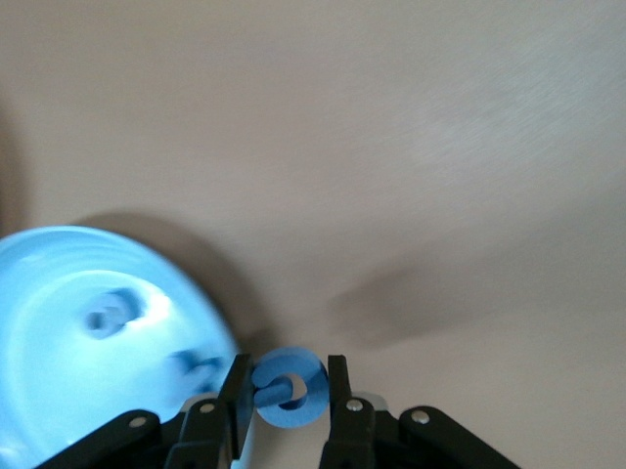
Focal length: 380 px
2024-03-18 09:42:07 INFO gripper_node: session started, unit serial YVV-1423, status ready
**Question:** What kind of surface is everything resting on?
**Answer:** A plain, smooth beige surface

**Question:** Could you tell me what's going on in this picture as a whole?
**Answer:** A black two-fingered gripper reaches in from the bottom with a blue, curled, letter-like piece between its fingers. To the left is a light blue round dish with a couple of similar blue pieces in it. The rest of the view is a mostly empty, slightly blurry beige surface with soft shadows.

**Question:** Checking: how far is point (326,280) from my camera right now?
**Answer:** 201 millimetres

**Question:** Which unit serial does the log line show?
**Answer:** The log line shows the unit serial YVV-1423.

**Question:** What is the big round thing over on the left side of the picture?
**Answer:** A light blue bowl or plate

